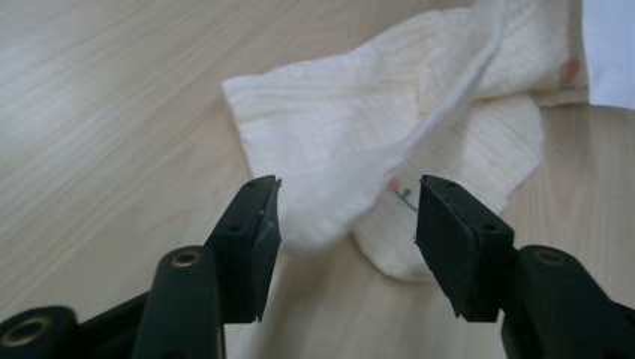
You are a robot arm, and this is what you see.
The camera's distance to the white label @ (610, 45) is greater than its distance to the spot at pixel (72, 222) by 29 millimeters.
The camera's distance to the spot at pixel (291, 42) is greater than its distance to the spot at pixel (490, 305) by 153 millimeters.
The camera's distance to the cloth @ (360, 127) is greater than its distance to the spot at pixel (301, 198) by 34 millimeters.
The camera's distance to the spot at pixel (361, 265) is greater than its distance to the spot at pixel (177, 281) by 84 millimeters.
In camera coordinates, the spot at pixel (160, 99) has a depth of 185 millimeters.
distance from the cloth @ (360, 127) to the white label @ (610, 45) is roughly 136 millimeters
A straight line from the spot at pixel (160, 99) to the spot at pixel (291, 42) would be 97 millimeters long.
